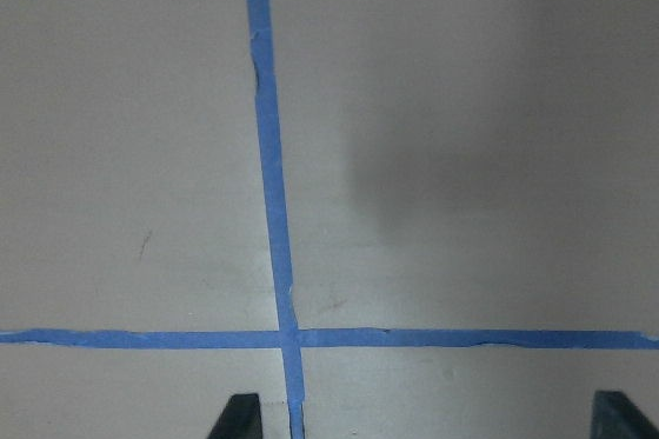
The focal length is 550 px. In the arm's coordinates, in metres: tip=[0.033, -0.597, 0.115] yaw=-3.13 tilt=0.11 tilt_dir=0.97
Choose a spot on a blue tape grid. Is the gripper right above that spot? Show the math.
Blue tape grid: at (288, 339)
Where the gripper would land: (430, 280)
Gap right in the picture ≈ -0.073 m
Gap up in the picture ≈ -0.032 m
Picture right, in the arm's axes = (cos(yaw), sin(yaw)) = (cos(-3.13), sin(-3.13)) = (-1.000, -0.012)
Picture up, in the arm's axes = (-sin(yaw), cos(yaw)) = (0.012, -1.000)
Move = gap right × picture right + gap up × picture up = -0.073 × (-1.000, -0.012) + (-0.032) × (0.012, -1.000) = (0.073, 0.033) m
Target = tip + move = (0.033, -0.597) + (0.073, 0.033) = (0.106, -0.564) m
Distance to move = √(0.073² + 0.033²) = 0.080 m
Lined up (within 0.02 m)? 0.080 ≥ 0.02, so no
